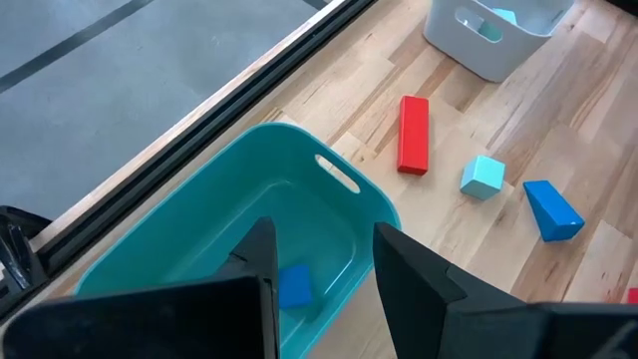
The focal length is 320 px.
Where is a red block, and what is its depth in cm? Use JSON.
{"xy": [415, 106], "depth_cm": 36.0}
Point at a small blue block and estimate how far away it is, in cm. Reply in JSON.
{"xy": [295, 293], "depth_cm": 26.7}
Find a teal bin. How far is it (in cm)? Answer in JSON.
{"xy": [264, 179], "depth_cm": 31.3}
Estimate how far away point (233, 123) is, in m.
0.351
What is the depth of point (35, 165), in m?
1.216
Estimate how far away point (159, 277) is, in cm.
27.2
